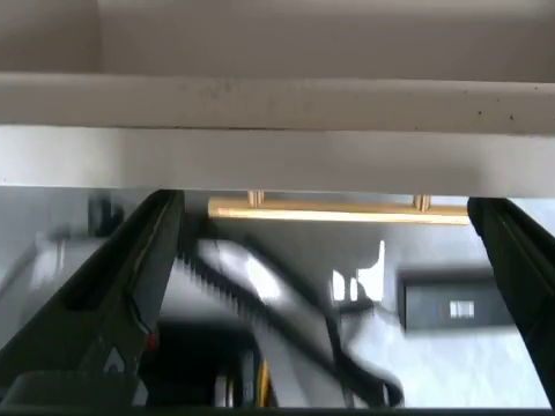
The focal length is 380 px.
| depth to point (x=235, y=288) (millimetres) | 485 |
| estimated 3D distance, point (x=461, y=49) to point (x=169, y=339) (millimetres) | 500 |
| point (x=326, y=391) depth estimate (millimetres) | 496 |
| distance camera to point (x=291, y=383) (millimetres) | 497 |
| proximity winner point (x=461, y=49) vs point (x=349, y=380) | point (x=461, y=49) |
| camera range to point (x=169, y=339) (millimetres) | 544 |
